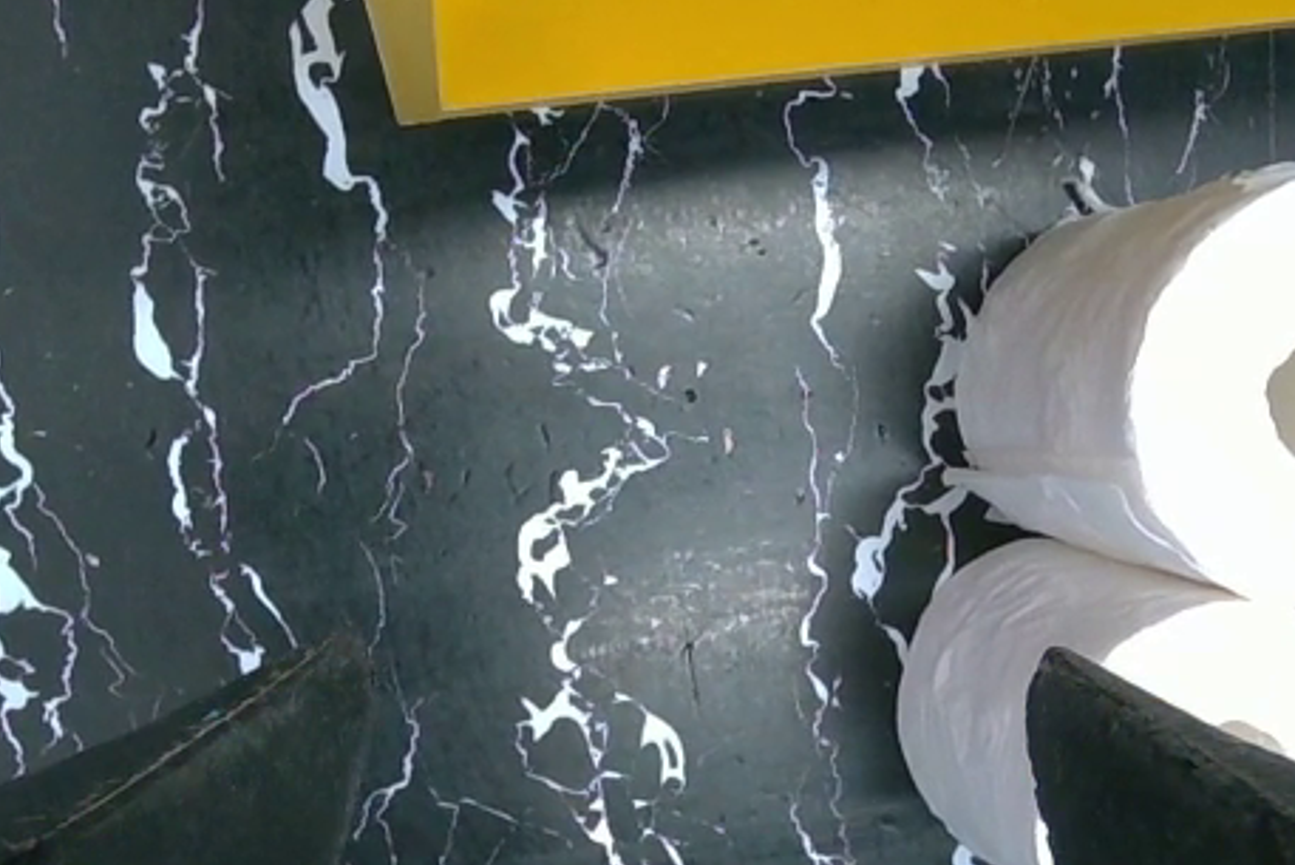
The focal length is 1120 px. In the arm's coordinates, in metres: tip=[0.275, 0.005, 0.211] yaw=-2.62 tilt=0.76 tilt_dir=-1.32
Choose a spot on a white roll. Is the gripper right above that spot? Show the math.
White roll: at (1239, 387)
Where the gripper would land: (545, 492)
Error right in the image ≈ 0.158 m
Error up in the image ≈ 0.034 m
Image right, in the arm's axes = (cos(yaw), sin(yaw)) = (cos(-2.62), sin(-2.62)) = (-0.867, -0.498)
Image up, in the arm's axes = (-sin(yaw), cos(yaw)) = (0.498, -0.867)
Move = error right × image right + error up × image up = 0.158 × (-0.867, -0.498) + 0.034 × (0.498, -0.867) = (-0.120, -0.108) m
New position = tip + move = (0.275, 0.005) + (-0.120, -0.108) = (0.155, -0.103) m
Length of the move = √((-0.120)² + (-0.108)²) = 0.161 m
Lined up (within 0.02 m)? 0.161 ≥ 0.02, so no
